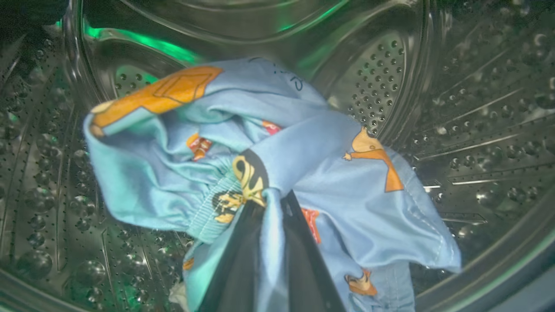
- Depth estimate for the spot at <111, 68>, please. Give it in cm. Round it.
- 23 cm from the camera.
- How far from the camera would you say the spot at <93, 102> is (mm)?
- 233 mm from the camera.
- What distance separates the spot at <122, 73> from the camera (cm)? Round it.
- Roughly 24 cm.
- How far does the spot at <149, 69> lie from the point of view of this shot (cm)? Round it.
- The depth is 25 cm.
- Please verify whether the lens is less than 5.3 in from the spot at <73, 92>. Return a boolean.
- False
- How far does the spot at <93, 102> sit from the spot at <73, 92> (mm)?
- I'd say 20 mm.
